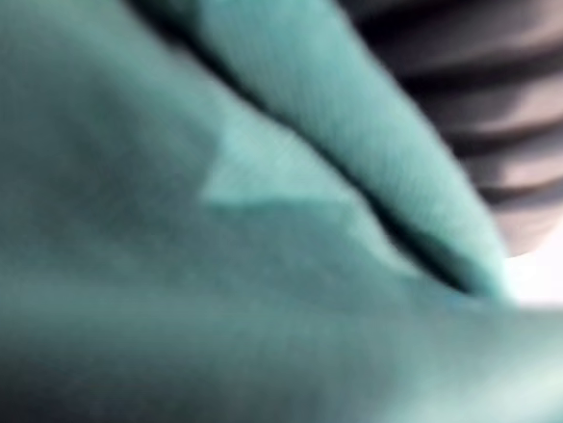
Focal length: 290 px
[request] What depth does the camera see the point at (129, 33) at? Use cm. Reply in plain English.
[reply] I'd say 6.8 centimeters.
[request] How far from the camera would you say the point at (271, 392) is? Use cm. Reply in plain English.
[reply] That's 4.7 centimeters.
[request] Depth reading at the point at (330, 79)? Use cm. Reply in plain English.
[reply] Roughly 6.3 centimeters.
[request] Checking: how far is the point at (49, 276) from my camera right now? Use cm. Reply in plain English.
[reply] Estimated at 4.8 centimeters.
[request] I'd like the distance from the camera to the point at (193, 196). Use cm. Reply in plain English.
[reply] I'd estimate 6.3 centimeters.
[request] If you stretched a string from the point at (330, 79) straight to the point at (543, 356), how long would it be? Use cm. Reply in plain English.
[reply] ~7.5 centimeters
